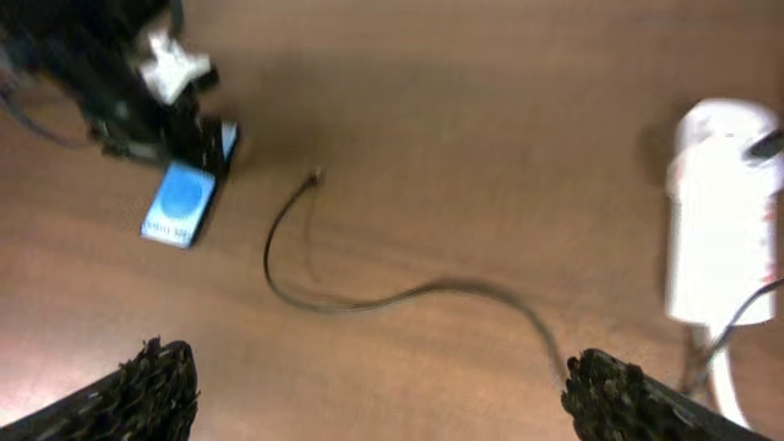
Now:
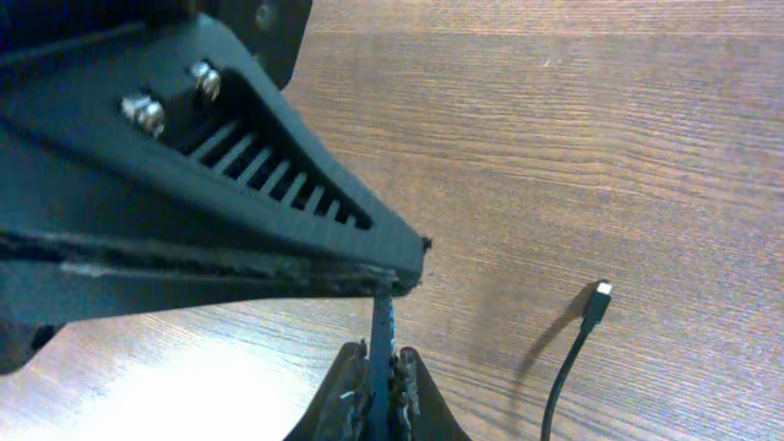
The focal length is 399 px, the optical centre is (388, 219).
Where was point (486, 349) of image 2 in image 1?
[260, 209]
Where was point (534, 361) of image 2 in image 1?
[283, 212]
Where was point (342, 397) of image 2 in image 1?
on the gripper
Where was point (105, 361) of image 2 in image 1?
[4, 247]
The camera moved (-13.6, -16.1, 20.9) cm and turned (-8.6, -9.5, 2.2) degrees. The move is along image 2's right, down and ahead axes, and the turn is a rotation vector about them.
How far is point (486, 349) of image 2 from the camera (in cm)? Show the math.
In image 1: (260, 209)
Lens distortion: small
Without the rotation = (260, 209) rotated by (8.6, 9.5, -2.2) degrees = (327, 153)
Parallax in y = 153 - 349 = -196 px
Pixels from centre = 153 - 219 = -66 px
Depth = (focal length · move down - pixels from centre · move ahead) / parallax = (399 · (-16.1) - (-66) · 20.9) / (-196) = (-6423.9 - (-1379.4)) / (-196) = -5044.5 / (-196) = 25.7 cm
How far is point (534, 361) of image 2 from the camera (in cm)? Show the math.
In image 1: (283, 212)
Lens distortion: small
Without the rotation = (283, 212) rotated by (8.6, 9.5, -2.2) degrees = (349, 155)
Parallax in y = 155 - 361 = -206 px
Pixels from centre = 155 - 219 = -64 px
Depth = (focal length · move down - pixels from centre · move ahead) / parallax = (399 · (-16.1) - (-64) · 20.9) / (-206) = (-6423.9 - (-1337.6)) / (-206) = -5086.3 / (-206) = 24.7 cm
